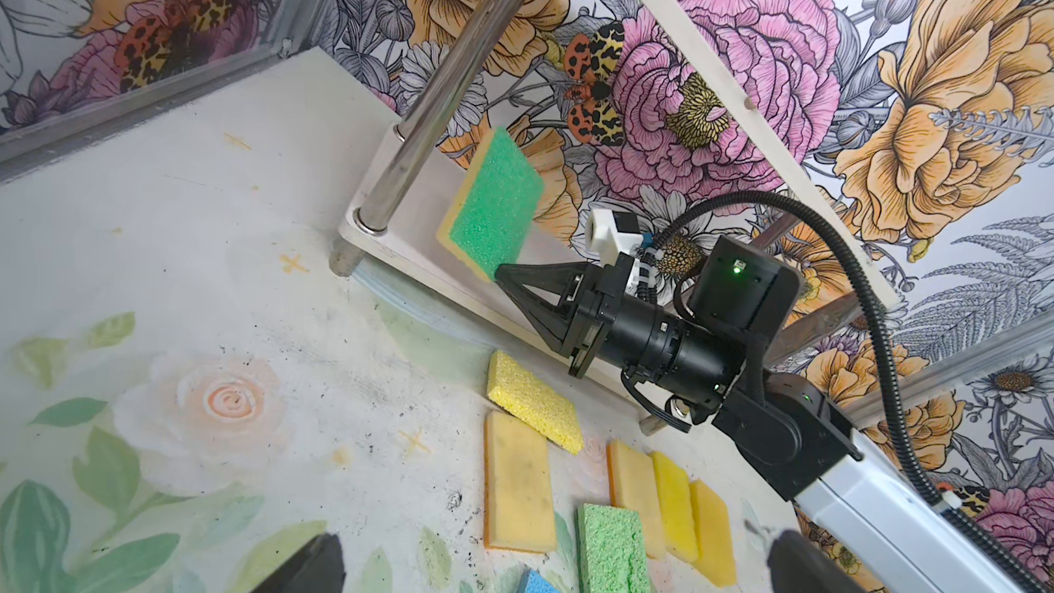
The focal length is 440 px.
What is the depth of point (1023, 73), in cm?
58.6
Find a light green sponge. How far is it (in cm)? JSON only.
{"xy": [615, 586], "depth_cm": 42.4}
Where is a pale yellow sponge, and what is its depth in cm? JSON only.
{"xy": [520, 393], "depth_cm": 46.1}
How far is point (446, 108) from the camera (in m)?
0.326
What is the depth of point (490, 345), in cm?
51.7
